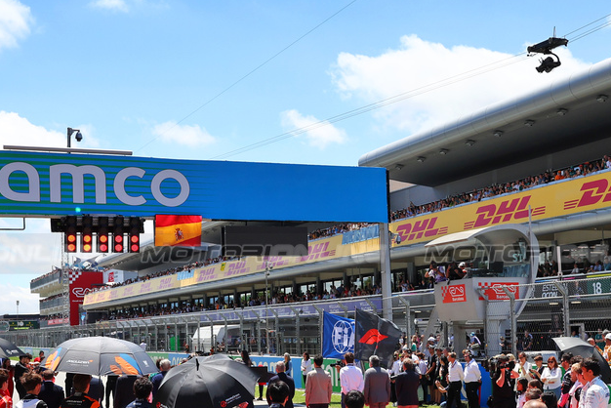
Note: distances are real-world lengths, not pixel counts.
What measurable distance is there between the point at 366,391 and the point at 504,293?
24.2ft

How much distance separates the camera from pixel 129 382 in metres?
13.7

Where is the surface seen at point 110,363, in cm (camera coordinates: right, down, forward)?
(-282, 234, 1320)

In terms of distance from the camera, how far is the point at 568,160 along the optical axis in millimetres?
40392

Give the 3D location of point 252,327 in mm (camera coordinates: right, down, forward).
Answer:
(-2140, 5056, 36281)

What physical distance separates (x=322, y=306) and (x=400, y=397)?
48.2ft

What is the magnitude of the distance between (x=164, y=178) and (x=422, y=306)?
7.83 m

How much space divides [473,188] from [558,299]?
1180 inches

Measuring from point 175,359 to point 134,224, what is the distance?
1224 centimetres

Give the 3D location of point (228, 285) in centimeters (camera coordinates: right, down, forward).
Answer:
(-512, 555, 6050)

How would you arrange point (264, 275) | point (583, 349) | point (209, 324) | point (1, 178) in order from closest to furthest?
point (583, 349) → point (1, 178) → point (209, 324) → point (264, 275)

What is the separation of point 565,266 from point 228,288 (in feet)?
117

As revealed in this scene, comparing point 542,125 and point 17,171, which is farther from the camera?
point 542,125

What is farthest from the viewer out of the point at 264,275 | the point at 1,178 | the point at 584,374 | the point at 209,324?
the point at 264,275

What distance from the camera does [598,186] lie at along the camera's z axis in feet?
99.8

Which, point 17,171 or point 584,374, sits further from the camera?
point 17,171

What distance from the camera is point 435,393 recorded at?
2183 cm

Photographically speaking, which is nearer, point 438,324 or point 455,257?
point 438,324

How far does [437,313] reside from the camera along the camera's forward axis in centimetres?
2375

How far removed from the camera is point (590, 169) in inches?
1253

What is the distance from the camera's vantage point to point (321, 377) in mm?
14946

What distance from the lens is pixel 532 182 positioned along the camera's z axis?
3520 centimetres

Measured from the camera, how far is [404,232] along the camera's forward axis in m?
42.0
